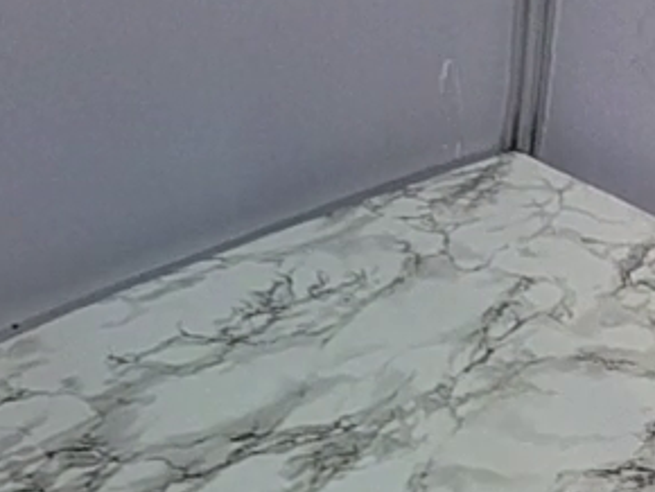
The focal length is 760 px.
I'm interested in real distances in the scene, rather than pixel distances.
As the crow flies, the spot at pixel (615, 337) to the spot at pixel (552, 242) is 13.0 cm.
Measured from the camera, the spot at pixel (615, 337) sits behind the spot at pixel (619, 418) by 6.9 cm.
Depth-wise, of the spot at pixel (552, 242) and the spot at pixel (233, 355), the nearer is the spot at pixel (233, 355).
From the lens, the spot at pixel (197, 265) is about 58.9 cm away.
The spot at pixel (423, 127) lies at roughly 72.8 cm from the camera.
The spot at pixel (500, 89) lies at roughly 76.9 cm from the camera.
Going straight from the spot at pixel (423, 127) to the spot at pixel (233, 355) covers 34.0 cm.
